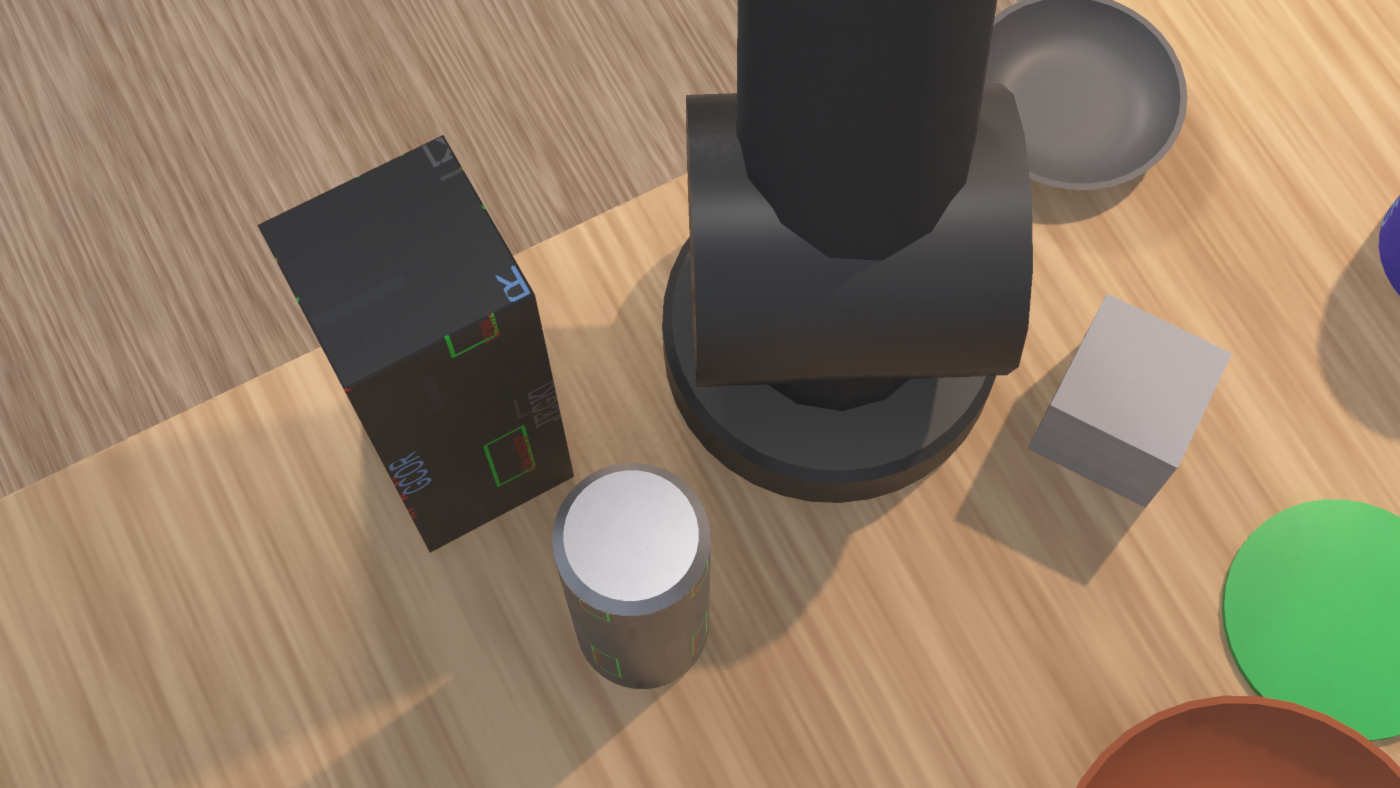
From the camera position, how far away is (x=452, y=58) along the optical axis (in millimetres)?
1608

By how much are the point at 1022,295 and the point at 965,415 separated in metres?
0.110

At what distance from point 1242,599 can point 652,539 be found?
26.7 centimetres

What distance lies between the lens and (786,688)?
0.728 meters

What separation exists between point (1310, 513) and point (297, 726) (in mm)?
416

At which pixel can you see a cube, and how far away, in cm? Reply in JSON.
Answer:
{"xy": [1130, 401], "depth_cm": 71.2}

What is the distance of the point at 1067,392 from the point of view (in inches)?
28.08

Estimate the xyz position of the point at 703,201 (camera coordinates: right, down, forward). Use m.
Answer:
(0.001, -0.065, 0.620)

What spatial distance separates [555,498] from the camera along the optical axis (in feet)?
2.475

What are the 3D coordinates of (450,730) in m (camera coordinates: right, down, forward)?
(-0.098, 0.132, 0.722)

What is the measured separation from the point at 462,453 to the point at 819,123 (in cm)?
18.7

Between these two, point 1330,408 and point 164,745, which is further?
point 1330,408

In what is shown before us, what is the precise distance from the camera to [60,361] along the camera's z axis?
1.511 m

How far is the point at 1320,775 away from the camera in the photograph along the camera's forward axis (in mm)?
702

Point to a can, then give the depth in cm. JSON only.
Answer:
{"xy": [635, 573], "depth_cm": 60.6}

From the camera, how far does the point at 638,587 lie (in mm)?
604

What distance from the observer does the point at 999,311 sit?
63.2 cm

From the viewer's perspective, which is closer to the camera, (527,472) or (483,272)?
(483,272)
